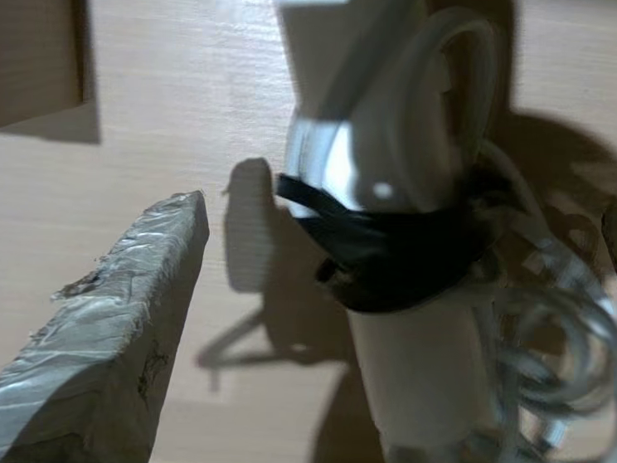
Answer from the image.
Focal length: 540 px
**Question:** What's the depth of the spot at pixel 298,30 in this frame? Measure in cm. Reply in plain English.
**Answer:** Somewhere near 12.5cm.

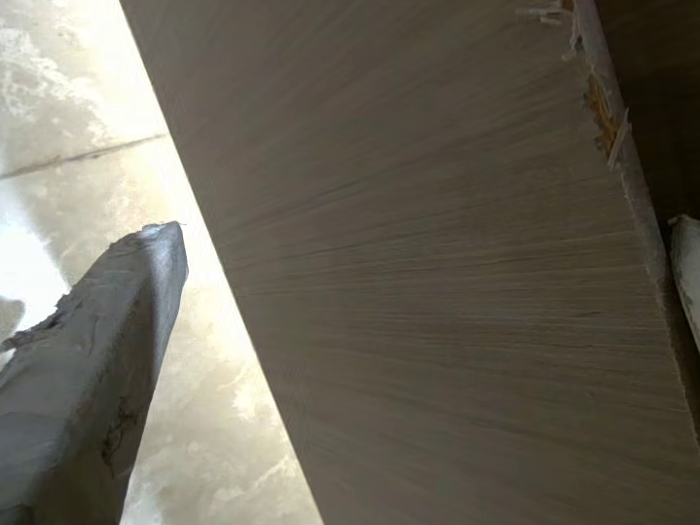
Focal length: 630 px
**Question:** What's the depth of the spot at pixel 238,0 in this frame? Measure in cm. Reply in plain English.
**Answer:** Somewhere near 21.5cm.

